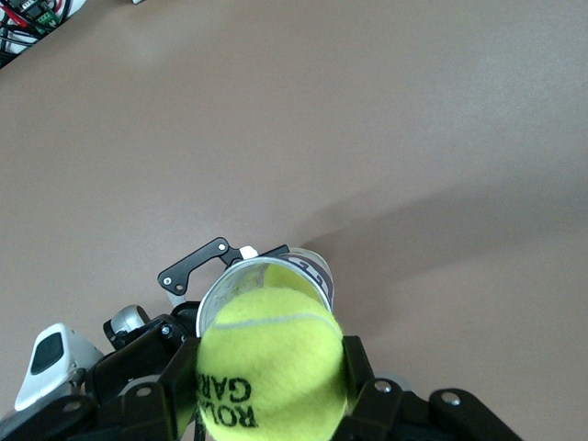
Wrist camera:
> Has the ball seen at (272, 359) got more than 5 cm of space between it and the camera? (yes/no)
Yes.
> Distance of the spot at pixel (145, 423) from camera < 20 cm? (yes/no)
Yes.
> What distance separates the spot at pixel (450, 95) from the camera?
~35.7 cm.
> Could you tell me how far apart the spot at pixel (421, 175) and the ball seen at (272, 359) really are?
~29.9 cm.
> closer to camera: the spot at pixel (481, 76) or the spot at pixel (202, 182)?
The spot at pixel (481, 76).
